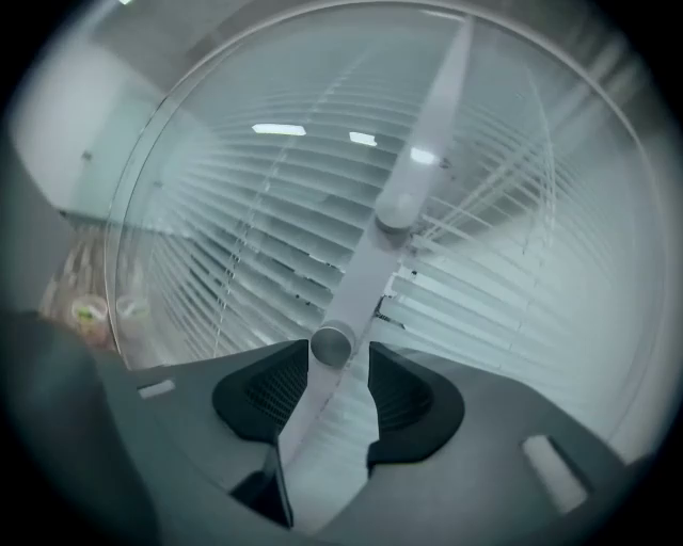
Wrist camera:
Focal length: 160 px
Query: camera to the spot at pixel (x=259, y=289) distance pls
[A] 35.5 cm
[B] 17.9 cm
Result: B
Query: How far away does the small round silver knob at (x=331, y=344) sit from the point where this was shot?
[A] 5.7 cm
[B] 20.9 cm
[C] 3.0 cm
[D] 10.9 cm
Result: D
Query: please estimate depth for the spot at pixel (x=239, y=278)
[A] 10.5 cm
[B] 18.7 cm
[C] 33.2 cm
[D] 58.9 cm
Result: B
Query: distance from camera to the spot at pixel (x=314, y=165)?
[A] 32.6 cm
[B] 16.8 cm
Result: B
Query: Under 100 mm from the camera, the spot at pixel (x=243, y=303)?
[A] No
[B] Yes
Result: A
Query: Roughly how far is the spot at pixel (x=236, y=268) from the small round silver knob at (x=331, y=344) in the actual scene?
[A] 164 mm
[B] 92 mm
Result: A
